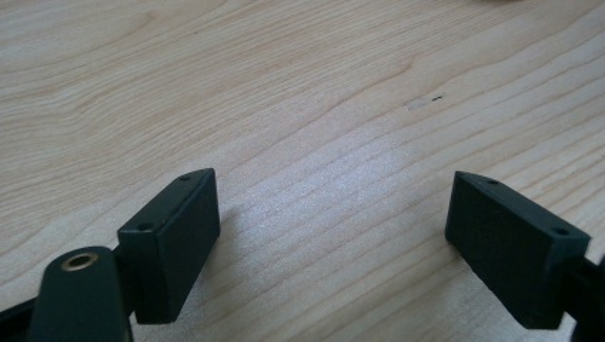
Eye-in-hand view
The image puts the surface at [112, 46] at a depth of 15cm.
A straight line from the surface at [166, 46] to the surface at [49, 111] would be 6cm long.
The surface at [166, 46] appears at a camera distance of 15cm.
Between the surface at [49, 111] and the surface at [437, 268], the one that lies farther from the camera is the surface at [49, 111].
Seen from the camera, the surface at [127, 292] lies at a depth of 6cm.
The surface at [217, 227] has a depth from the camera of 10cm.
